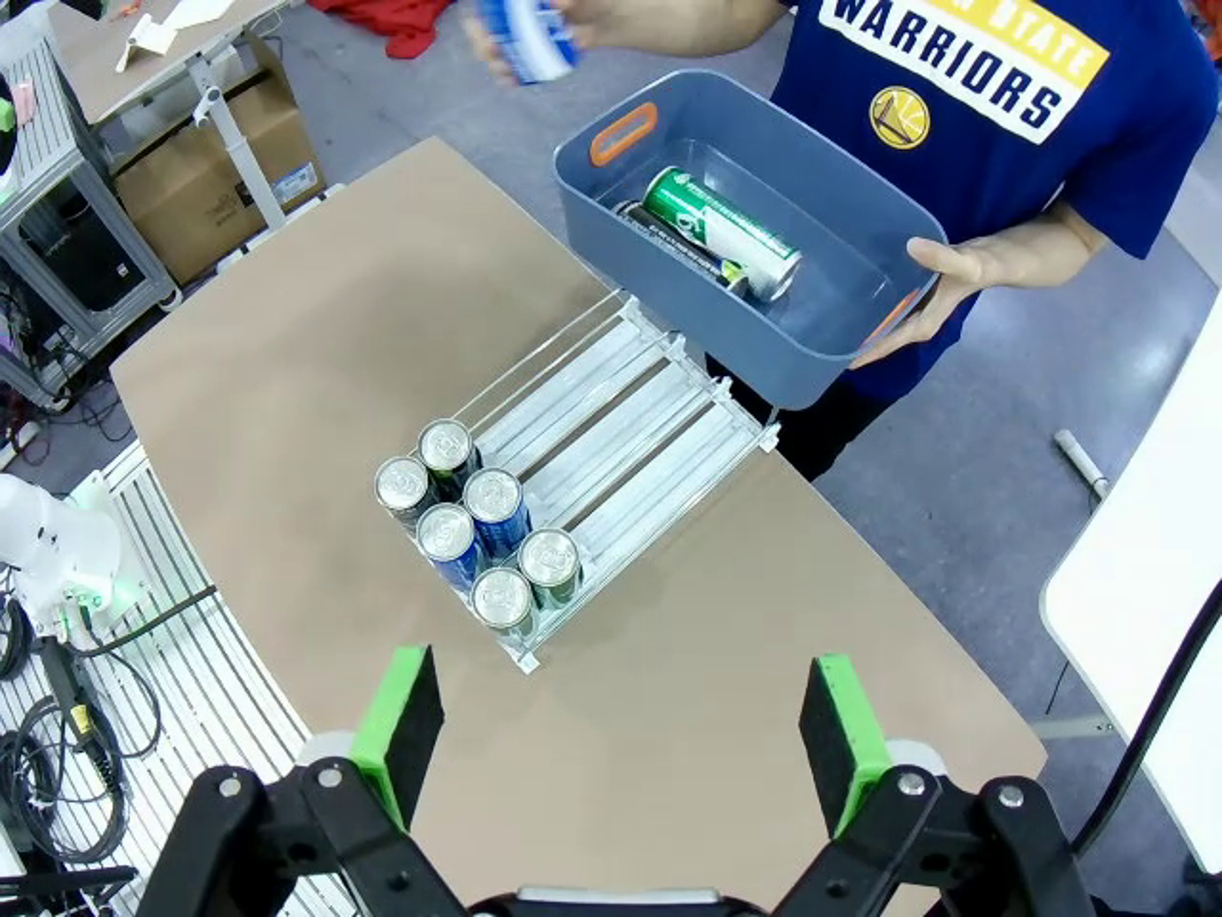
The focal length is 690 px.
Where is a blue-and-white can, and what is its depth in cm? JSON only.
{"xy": [493, 501], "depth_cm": 59.3}
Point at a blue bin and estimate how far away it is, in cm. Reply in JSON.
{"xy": [697, 123], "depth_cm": 57.1}
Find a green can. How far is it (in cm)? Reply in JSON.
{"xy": [680, 201], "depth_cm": 52.0}
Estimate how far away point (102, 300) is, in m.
1.59
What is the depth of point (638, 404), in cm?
78.2
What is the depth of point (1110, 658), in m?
0.71
